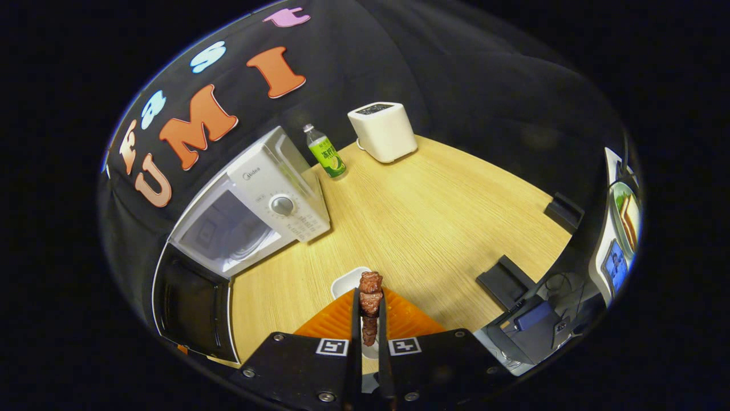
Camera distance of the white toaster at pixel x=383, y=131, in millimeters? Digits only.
398

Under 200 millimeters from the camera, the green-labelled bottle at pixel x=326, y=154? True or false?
False

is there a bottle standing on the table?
yes, there is

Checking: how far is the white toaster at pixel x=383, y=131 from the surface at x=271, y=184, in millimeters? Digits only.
287

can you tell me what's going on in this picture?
a gripper is holding a brown, lumpy item over a wooden table with a microwave, a bottle and a white appliance on it, and colourful letters hang on the dark backdrop.

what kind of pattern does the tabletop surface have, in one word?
woodgrain

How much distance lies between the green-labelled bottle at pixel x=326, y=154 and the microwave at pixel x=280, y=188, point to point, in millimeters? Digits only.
229

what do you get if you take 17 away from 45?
45 minus 17 is 28.

